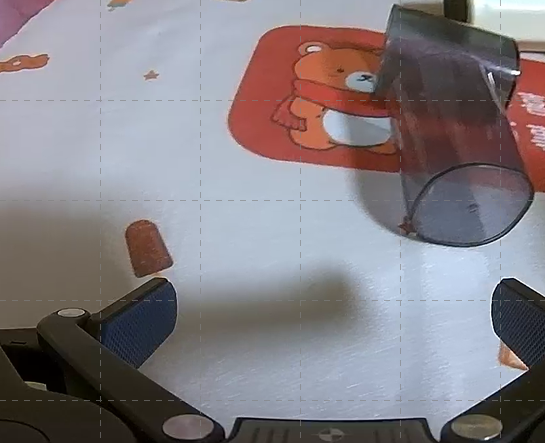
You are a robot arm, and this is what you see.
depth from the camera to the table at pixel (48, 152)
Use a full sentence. From where the picture was taken, the table at pixel (48, 152) is about 0.290 metres away.
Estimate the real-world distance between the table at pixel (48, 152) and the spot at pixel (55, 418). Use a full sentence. The Euclidean distance from the table at pixel (48, 152) to the spot at pixel (55, 418) measures 0.262 metres.
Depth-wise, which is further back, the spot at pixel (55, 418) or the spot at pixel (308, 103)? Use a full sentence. Of the pair the spot at pixel (55, 418) and the spot at pixel (308, 103), the one farther out is the spot at pixel (308, 103).
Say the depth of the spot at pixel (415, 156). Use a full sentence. From the lens, the spot at pixel (415, 156) is about 0.229 metres away.
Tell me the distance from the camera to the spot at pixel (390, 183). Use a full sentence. The photo places the spot at pixel (390, 183) at a depth of 0.277 metres.
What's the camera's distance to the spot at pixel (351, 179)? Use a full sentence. By my estimate, the spot at pixel (351, 179) is 0.279 metres from the camera.
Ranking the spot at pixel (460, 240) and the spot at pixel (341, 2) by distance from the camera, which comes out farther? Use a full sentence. Of the two, the spot at pixel (460, 240) and the spot at pixel (341, 2), the farther is the spot at pixel (341, 2).
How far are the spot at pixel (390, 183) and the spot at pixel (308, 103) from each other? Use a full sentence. Measured in 3D, the distance from the spot at pixel (390, 183) to the spot at pixel (308, 103) is 0.087 metres.
